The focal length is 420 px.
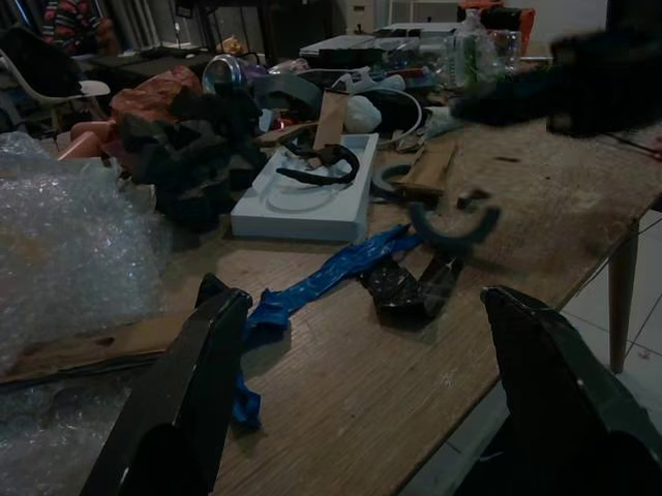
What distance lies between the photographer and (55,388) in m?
0.218

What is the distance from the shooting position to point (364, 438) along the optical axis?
202 mm

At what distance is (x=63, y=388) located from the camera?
219 mm

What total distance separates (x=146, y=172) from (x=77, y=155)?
0.218 m

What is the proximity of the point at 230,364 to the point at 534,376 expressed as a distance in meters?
0.064

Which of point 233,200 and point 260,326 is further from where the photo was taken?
point 233,200

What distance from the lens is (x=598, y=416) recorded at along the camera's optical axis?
0.213 ft

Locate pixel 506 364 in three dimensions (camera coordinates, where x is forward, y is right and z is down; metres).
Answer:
(0.097, 0.040, 0.028)

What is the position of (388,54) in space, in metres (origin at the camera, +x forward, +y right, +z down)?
(0.666, 0.084, -0.305)

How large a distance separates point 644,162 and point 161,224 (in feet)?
1.496

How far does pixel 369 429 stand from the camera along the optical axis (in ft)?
0.676

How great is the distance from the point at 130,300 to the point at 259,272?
0.293ft

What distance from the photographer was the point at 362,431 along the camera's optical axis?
205 mm

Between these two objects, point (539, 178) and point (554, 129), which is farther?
point (539, 178)

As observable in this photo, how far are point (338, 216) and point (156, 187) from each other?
0.149m

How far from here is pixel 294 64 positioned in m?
0.761

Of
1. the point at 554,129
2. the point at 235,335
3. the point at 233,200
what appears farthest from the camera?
the point at 233,200

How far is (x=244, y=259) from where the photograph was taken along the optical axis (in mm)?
328

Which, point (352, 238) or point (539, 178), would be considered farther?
point (539, 178)

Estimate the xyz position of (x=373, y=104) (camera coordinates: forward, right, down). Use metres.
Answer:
(0.511, 0.046, -0.172)

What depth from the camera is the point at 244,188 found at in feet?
1.262

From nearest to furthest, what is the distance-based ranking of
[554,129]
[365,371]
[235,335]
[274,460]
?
[235,335], [274,460], [365,371], [554,129]

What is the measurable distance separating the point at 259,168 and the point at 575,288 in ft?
0.954
